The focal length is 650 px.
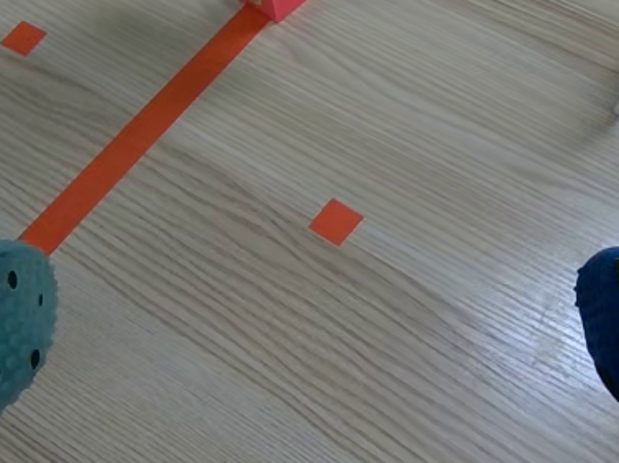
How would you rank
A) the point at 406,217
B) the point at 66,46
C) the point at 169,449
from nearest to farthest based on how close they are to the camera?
the point at 169,449
the point at 406,217
the point at 66,46

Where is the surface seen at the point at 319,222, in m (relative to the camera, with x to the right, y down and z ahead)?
(0.005, -0.004, 0.320)

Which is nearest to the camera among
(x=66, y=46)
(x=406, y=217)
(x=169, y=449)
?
(x=169, y=449)

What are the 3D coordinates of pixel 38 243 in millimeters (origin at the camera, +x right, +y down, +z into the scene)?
(-132, 6, 329)

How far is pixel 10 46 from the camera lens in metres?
0.391

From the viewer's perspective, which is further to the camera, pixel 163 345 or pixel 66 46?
pixel 66 46

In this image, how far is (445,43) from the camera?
0.366 metres

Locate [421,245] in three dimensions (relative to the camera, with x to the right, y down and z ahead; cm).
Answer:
(5.4, 0.7, 31.0)

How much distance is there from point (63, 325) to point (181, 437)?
0.259 ft

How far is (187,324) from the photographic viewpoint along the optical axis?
0.994ft

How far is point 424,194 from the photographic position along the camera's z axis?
32.2cm

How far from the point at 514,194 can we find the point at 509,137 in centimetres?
3.5

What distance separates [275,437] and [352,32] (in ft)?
0.757

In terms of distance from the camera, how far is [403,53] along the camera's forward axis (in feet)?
1.197

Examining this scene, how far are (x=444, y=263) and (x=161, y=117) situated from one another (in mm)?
172

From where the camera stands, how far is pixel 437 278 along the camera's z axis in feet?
0.987

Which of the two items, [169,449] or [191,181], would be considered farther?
[191,181]

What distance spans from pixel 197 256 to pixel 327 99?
0.112 meters

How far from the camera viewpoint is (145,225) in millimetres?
329

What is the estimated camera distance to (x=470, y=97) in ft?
1.138

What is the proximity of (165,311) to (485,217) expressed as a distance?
160 mm

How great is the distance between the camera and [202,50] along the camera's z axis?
1.239 ft

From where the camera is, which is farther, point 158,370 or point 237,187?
point 237,187
